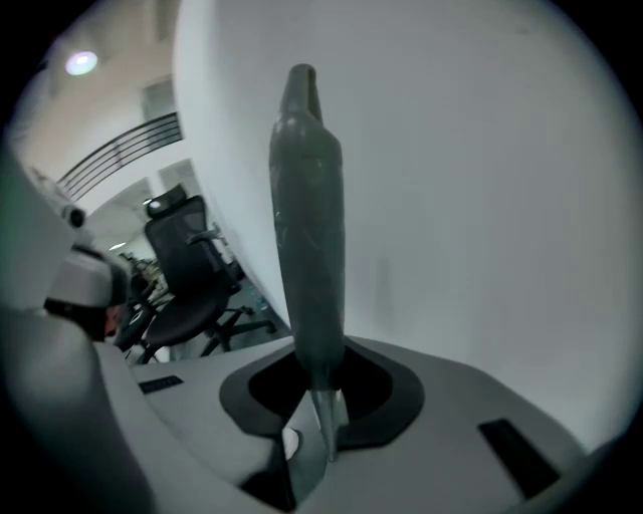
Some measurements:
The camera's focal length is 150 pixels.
Depth of the spot at (191, 231) from the viewer? Approximately 853 millimeters.
Camera-to-office chair at (186, 272) range? Estimated at 838 millimeters.
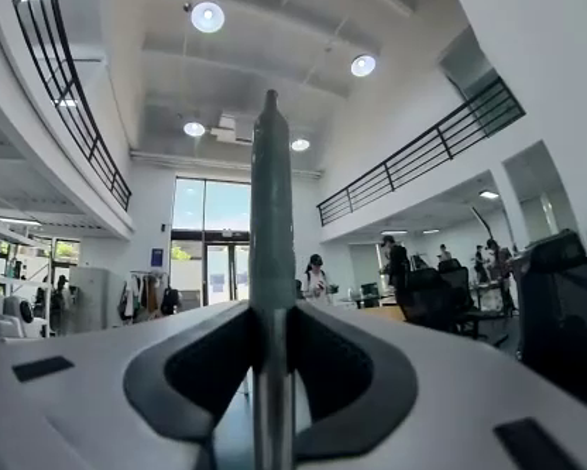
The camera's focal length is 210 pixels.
Depth of the spot at (250, 20) from the viewer? Approximately 3222 millimeters.
Camera-to-spot at (192, 123) range? Estimated at 4616 millimeters.
